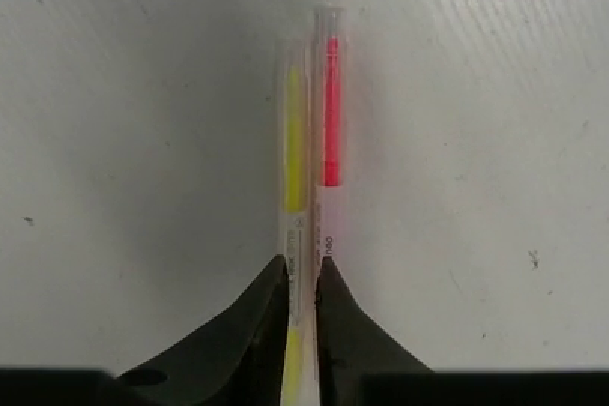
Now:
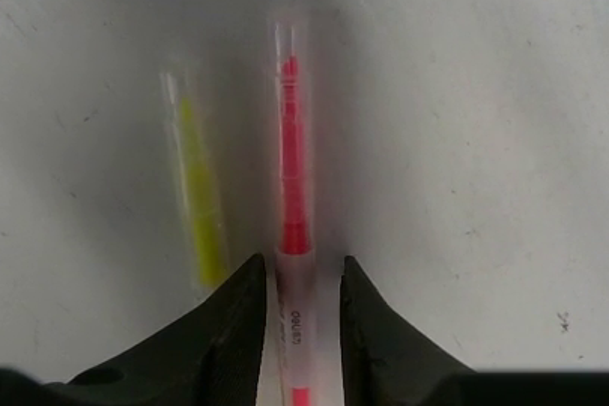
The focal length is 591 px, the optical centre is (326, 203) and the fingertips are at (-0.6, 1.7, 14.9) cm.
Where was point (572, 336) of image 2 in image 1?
[541, 272]
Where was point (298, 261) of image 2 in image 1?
[333, 192]
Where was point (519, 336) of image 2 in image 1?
[500, 272]
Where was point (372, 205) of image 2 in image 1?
[388, 155]
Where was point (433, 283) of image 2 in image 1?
[432, 223]
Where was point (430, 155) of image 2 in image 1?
[429, 115]
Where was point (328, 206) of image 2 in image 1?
[358, 158]
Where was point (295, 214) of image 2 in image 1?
[332, 154]
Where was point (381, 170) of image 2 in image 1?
[394, 126]
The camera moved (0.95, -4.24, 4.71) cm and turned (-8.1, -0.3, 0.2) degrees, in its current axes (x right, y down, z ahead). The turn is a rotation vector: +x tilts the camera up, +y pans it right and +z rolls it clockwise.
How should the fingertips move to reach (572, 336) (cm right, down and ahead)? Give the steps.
In image 1: (541, 272)
Lens distortion: small
Corrected for the turn = (541, 272) rotated by (8.1, 0.3, -0.2) degrees = (543, 187)
Disparity in y = 187 - 336 = -149 px
Pixels from centre = 187 - 203 = -16 px
Depth = (focal length * move down - pixels from centre * move ahead) / disparity = (591 * (-4.24) - (-16) * 4.71) / (-149) = (-2505.84 - (-75.36)) / (-149) = -2430.48 / (-149) = 16.3 cm
Right of the camera = (x - centre x) * depth / focal length = (572 - 326) * 16.3 / 591 = 6.8 cm
Down from the camera = (y - centre y) * depth / focal length = (336 - 203) * 16.3 / 591 = 3.7 cm
From the fingertips = (right, down, depth) - fingertips = (6.8, 3.7, 16.3) - (-0.6, 1.7, 14.9) = (7.4, 2.0, 1.4) cm
Is that point where the fingertips would close? no
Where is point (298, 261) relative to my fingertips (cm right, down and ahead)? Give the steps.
In image 1: (333, 192)
Lens distortion: small
Corrected for the turn = (333, 192) rotated by (8.1, 0.3, -0.2) degrees = (336, 108)
Disparity in y = 108 - 261 = -153 px
Pixels from centre = 108 - 203 = -95 px
Depth = (focal length * move down - pixels from centre * move ahead) / disparity = (591 * (-4.24) - (-95) * 4.71) / (-153) = (-2505.84 - (-447.45)) / (-153) = -2058.39 / (-153) = 13.5 cm
Right of the camera = (x - centre x) * depth / focal length = (298 - 326) * 13.5 / 591 = -0.6 cm
Down from the camera = (y - centre y) * depth / focal length = (261 - 203) * 13.5 / 591 = 1.3 cm
From the fingertips = (right, down, depth) - fingertips = (-0.6, 1.3, 13.5) - (-0.6, 1.7, 14.9) = (0.0, -0.4, -1.4) cm
Is that point where the fingertips would close? maybe
